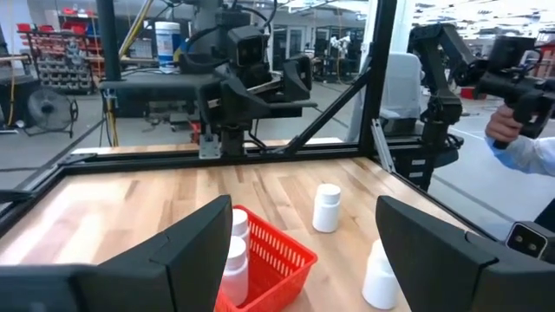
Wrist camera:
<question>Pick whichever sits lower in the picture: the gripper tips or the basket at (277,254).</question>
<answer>The basket at (277,254)</answer>
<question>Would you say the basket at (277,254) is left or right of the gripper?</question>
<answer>Left</answer>
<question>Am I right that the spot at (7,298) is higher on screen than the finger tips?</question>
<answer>No</answer>
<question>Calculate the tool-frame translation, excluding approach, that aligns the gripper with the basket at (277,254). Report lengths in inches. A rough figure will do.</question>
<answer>1 in left / 7 in down</answer>
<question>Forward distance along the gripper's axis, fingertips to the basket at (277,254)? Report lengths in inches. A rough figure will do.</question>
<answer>8 in</answer>
